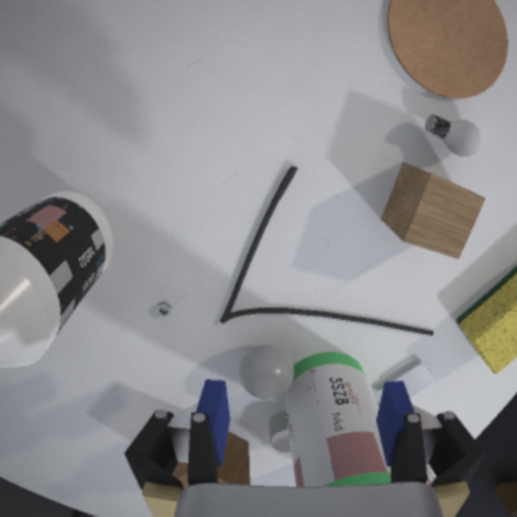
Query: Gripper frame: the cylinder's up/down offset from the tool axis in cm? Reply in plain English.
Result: In the tool frame, the cylinder's up/down displacement from the approach line is 12.2 centimetres down.
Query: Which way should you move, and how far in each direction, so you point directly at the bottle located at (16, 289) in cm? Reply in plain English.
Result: Aligning the claw with the bottle located at (16, 289) in the tool frame takes 12.0 centimetres left and 5.8 centimetres up.
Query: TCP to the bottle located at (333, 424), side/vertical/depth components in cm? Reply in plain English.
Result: The arm brings its fingertips to the bottle located at (333, 424) by translating the gripper 2.0 centimetres right, 5.8 centimetres down and 4.0 centimetres forward.
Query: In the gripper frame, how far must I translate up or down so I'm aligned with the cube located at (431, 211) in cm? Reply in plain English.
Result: From the hand camera's perspective, the cube located at (431, 211) is offset from the gripper centerline by 6.7 centimetres up.
